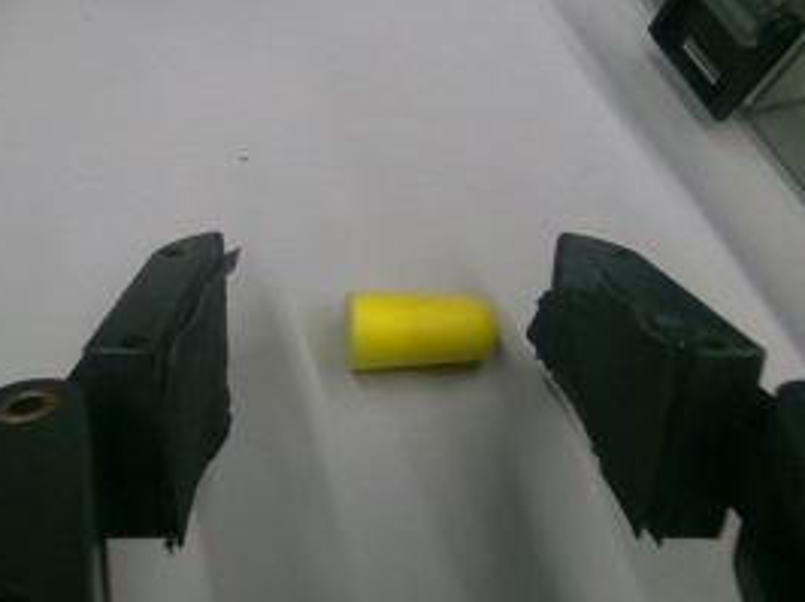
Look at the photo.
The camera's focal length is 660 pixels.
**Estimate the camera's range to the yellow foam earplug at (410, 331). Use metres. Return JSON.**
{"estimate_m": 0.101}

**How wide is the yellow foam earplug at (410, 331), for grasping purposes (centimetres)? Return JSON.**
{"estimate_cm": 1.1}

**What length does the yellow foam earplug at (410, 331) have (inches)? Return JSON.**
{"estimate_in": 0.9}

